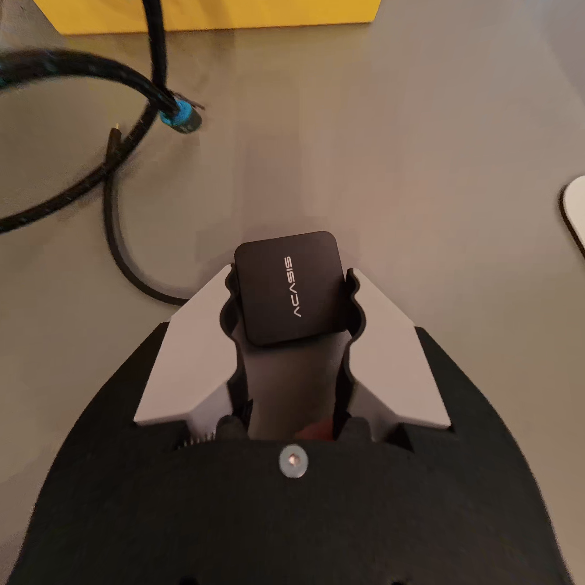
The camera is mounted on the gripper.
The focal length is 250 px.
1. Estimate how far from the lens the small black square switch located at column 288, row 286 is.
14.0 cm
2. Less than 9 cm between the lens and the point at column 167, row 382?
Yes
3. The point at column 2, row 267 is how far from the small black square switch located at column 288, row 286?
18.0 cm
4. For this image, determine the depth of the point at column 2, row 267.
15.3 cm
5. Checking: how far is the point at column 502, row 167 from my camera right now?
18.7 cm
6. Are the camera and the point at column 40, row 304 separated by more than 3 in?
Yes
